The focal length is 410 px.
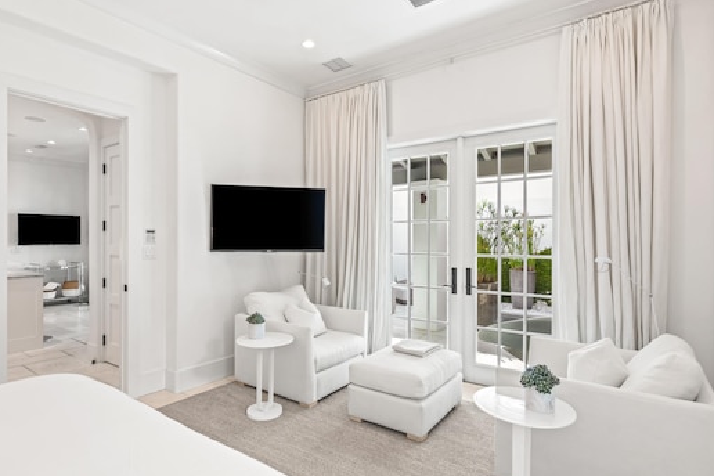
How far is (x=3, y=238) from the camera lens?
2.43 metres

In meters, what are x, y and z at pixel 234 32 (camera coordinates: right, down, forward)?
(-1.05, -1.75, 3.48)

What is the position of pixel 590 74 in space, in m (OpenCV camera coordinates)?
(1.70, -1.20, 3.07)

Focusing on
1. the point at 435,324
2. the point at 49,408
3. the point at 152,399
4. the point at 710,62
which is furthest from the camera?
the point at 435,324

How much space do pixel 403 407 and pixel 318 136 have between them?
303 centimetres

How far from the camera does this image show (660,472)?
184 centimetres

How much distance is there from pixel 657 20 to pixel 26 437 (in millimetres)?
4013

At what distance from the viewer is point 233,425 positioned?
9.46 ft

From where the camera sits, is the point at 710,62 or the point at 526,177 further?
the point at 526,177

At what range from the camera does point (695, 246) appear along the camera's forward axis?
2812mm

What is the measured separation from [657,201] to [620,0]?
1.47 meters

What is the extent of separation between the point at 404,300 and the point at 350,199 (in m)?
1.18

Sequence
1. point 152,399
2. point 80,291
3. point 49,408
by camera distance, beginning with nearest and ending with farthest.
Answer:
point 49,408 → point 152,399 → point 80,291

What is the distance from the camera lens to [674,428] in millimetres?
1810

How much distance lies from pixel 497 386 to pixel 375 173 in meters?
2.47

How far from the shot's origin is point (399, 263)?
4.28 m

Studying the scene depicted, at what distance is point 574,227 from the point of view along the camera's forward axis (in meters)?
3.13

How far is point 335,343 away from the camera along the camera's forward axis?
3.57 m

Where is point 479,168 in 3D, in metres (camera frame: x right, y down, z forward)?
(1.11, -0.64, 3.80)

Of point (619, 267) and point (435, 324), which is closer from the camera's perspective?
point (619, 267)

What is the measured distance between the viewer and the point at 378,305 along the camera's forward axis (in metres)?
4.15

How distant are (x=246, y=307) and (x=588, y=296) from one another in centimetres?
275
